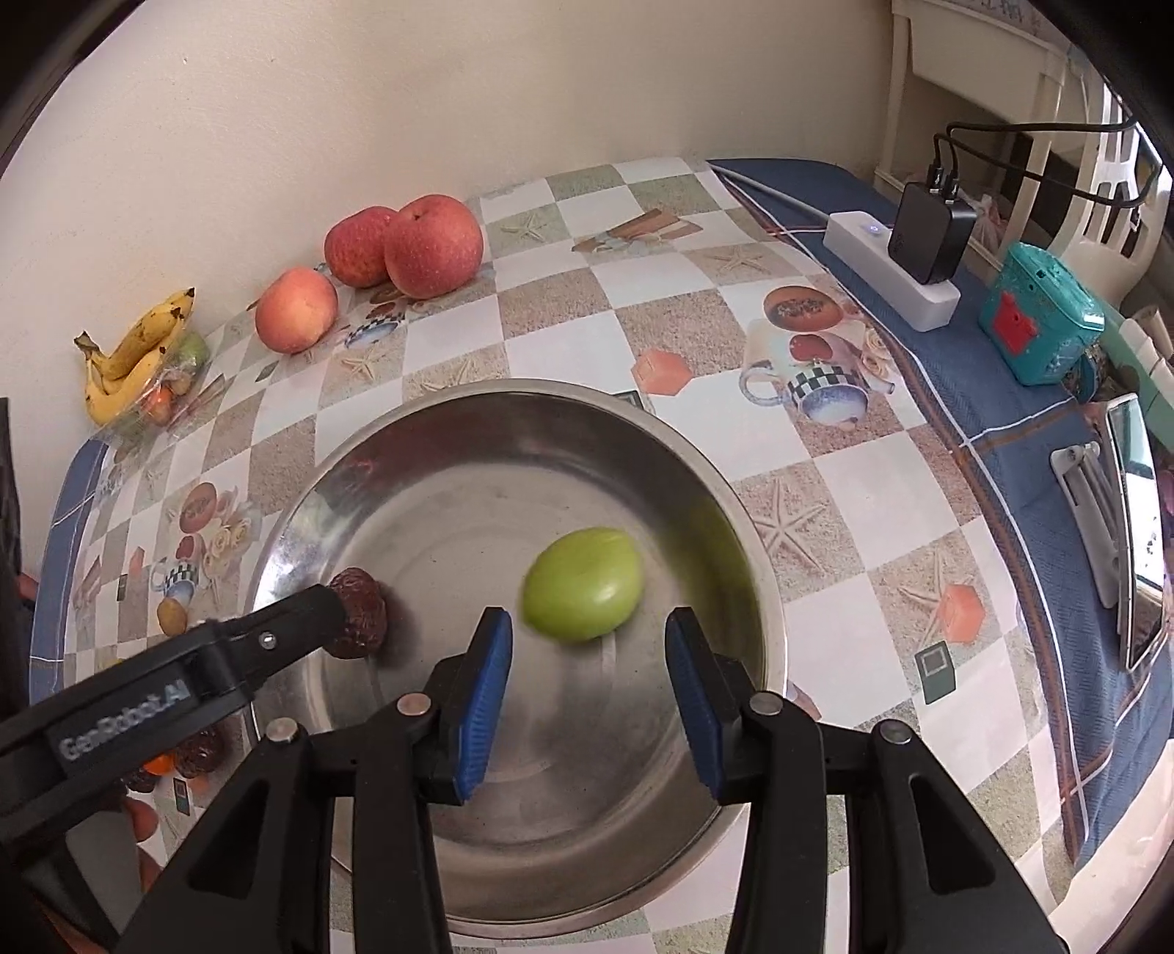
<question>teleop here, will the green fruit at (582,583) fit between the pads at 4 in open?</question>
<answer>Yes</answer>
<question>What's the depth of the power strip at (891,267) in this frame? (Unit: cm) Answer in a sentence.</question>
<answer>From where the picture was taken, the power strip at (891,267) is about 22.7 cm away.</answer>
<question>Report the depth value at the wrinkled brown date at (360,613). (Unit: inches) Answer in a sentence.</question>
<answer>The wrinkled brown date at (360,613) has a depth from the camera of 6.7 in.</answer>
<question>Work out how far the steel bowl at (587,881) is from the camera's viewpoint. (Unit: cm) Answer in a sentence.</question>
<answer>The range from the camera to the steel bowl at (587,881) is 12.0 cm.</answer>
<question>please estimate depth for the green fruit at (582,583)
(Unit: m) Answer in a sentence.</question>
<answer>The z-distance from the camera to the green fruit at (582,583) is 0.165 m.</answer>
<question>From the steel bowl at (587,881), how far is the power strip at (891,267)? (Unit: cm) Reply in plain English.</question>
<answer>Straight-line distance, the steel bowl at (587,881) to the power strip at (891,267): 38.2 cm.</answer>
